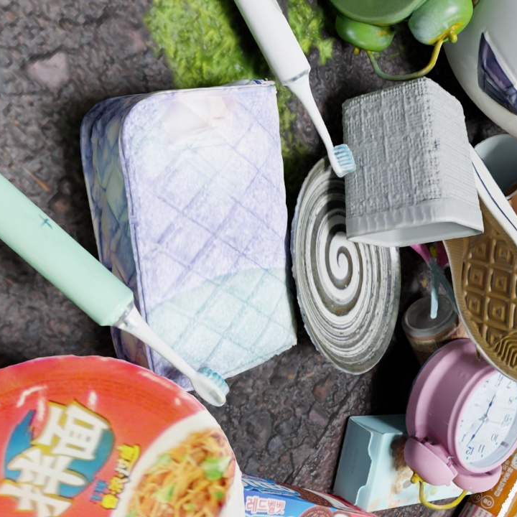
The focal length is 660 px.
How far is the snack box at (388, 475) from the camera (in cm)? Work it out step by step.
Opposite edges: (333, 490), (461, 490)
True size: about 12.9 cm
Apparent size = 461 - 333 = 128 px
Depth = focal length * true size / apparent size = 660 * 12.9 / 128 = 66.5 cm
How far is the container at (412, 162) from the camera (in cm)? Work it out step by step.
Opposite edges: (412, 80), (412, 244)
True size: about 13.2 cm
Apparent size = 244 - 80 = 164 px
Depth = focal length * true size / apparent size = 660 * 13.2 / 164 = 53.1 cm
